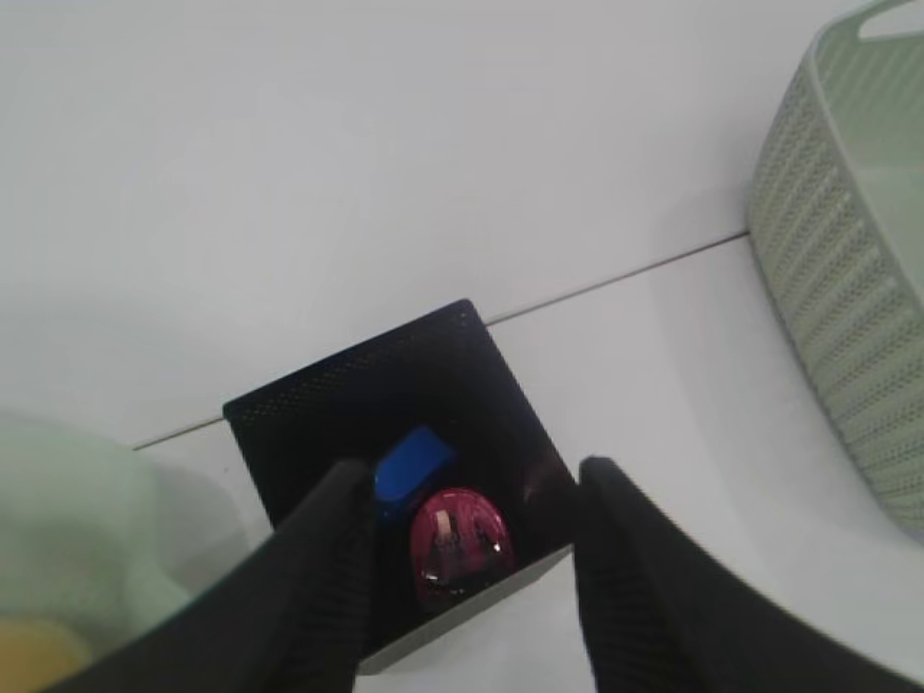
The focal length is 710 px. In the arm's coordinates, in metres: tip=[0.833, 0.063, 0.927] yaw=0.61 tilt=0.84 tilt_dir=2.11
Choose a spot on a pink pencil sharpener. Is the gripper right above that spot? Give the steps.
Pink pencil sharpener: pixel (459, 539)
Where the gripper would land: (454, 560)
Error right in the image ≈ 0.001 m
Error up in the image ≈ 0.005 m
Image right, in the arm's axes = (cos(yaw), sin(yaw)) = (cos(0.61), sin(0.61)) = (0.820, 0.573)
Image up, in the arm's axes = (-sin(yaw), cos(yaw)) = (-0.573, 0.820)
Move = error right × image right + error up × image up = 0.001 × (0.820, 0.573) + 0.005 × (-0.573, 0.820) = (-0.002, 0.005) m
Goal = tip + move = (0.833, 0.063) + (-0.002, 0.005) = (0.831, 0.068) m
Length of the move = √((-0.002)² + 0.005²) = 0.005 m
Lined up (within 0.02 m)? 0.005 < 0.02, so yes
